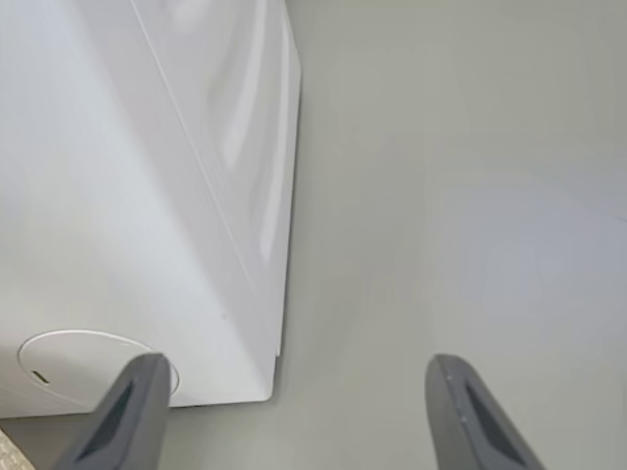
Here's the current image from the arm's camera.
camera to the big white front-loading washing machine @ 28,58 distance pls Looks like 0.252 metres.
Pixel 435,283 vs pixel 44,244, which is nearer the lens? Should be pixel 44,244.
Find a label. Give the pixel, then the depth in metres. I can't see the label here.
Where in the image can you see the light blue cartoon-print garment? I don't see any light blue cartoon-print garment in this image.
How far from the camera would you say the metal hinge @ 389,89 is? I'd need a view that shows the metal hinge, and this one doesn't.
